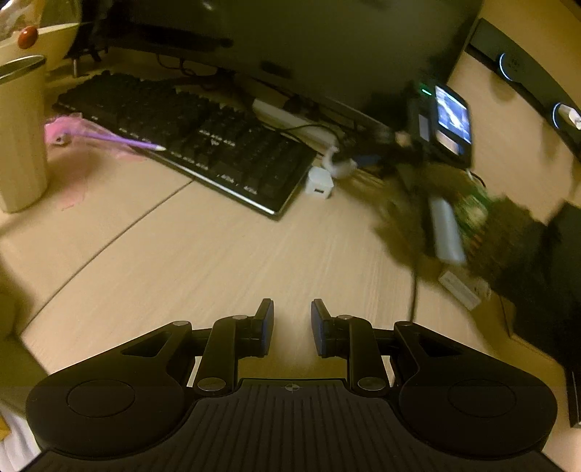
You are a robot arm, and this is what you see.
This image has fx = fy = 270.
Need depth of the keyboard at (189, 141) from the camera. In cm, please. Roughly 30.0 cm.
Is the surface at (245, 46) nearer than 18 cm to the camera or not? No.
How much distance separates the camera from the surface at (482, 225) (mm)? Roughly 205 mm.
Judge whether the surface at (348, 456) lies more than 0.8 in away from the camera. Yes.
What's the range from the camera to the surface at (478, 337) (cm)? Roughly 27.2 cm.
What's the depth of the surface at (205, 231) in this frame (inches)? Roughly 10.0 in.
